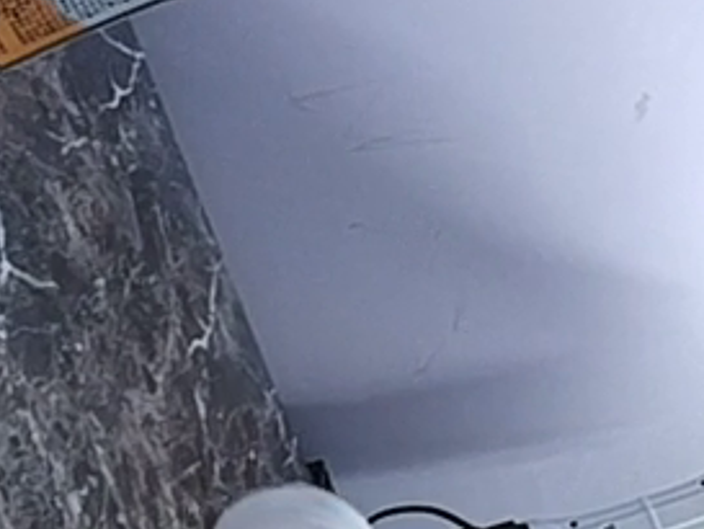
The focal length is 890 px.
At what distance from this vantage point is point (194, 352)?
0.529 metres

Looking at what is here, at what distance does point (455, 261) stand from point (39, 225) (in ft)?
1.635

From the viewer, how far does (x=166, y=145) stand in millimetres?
640

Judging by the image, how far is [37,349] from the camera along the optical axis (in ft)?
1.020

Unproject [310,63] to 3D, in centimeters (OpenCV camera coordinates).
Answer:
(-3.4, -17.4, 75.2)

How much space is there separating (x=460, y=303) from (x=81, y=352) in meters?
0.504

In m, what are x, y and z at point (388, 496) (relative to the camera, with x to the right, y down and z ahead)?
(0.038, 0.230, 0.862)

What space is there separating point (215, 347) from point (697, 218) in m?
0.478

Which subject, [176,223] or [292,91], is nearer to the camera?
[176,223]

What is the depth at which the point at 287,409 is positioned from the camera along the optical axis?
2.726 feet

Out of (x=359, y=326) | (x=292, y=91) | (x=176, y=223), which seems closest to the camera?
(x=176, y=223)

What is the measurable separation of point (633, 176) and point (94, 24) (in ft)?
1.888

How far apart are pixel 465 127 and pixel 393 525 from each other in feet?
1.293

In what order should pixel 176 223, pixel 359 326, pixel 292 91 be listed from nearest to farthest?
pixel 176 223
pixel 292 91
pixel 359 326

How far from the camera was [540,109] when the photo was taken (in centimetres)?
76.6

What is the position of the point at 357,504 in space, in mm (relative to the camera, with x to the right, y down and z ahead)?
(7, 238, 862)

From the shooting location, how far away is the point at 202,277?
61.7 centimetres

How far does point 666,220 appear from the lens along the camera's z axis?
0.793m

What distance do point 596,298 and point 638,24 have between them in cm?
25.3

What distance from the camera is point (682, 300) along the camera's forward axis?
813 mm

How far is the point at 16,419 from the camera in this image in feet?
0.908
